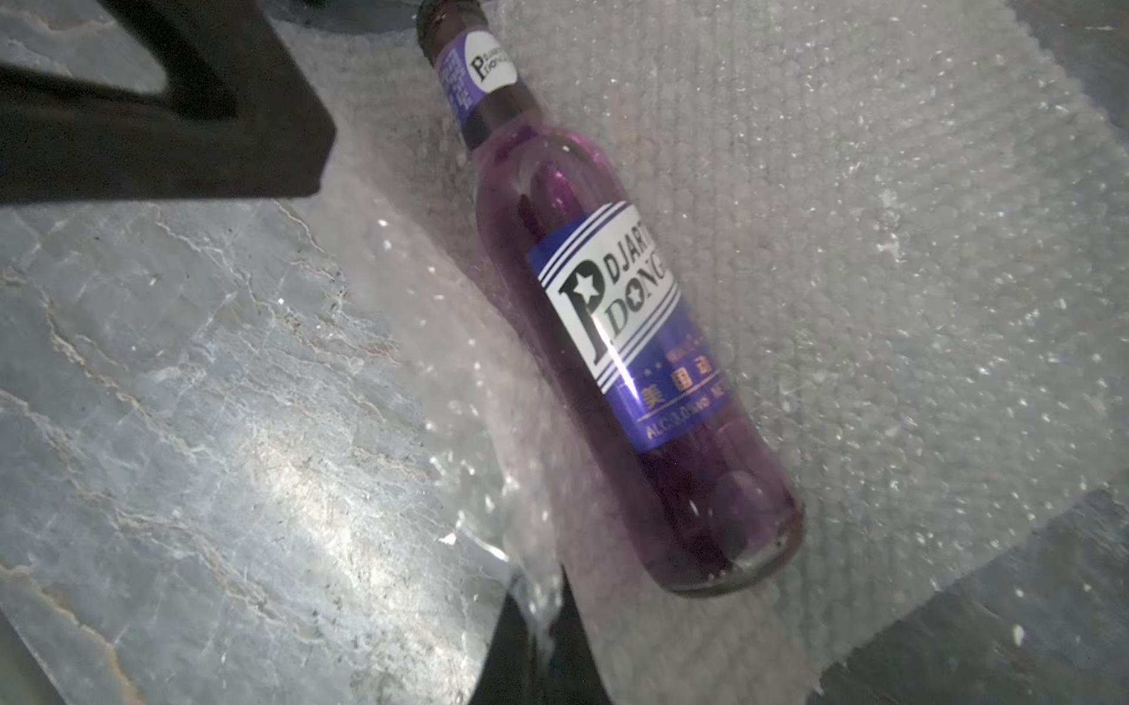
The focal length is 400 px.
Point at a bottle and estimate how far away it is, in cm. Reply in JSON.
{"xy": [711, 505], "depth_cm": 10.6}
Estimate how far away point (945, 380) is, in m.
0.176
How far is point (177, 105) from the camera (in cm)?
5.7
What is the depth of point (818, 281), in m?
0.180
